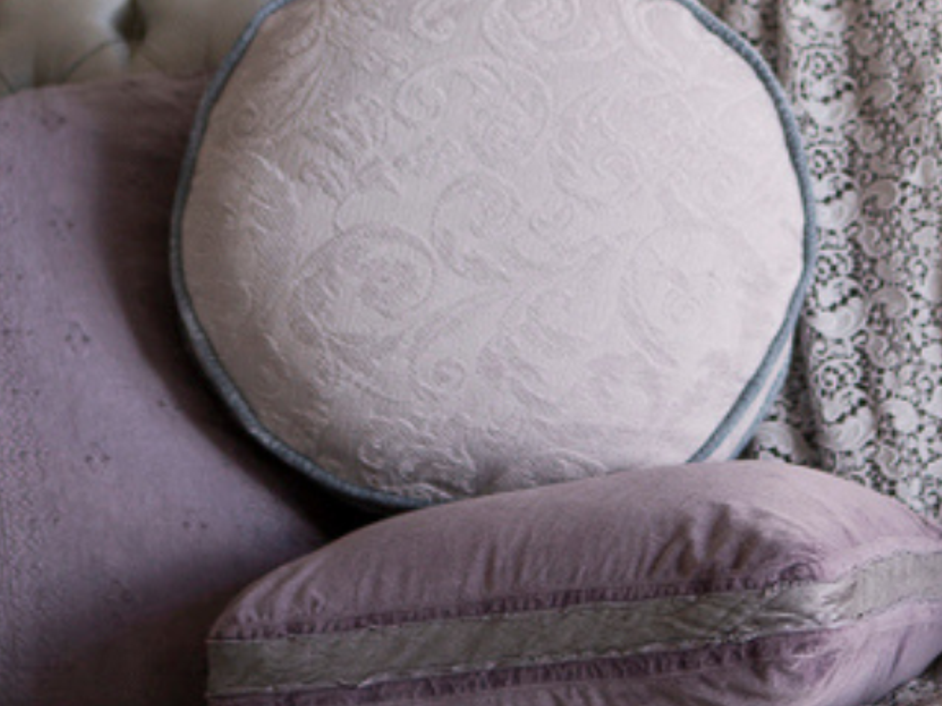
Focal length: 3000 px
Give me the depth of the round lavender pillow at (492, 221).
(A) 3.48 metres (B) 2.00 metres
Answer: B
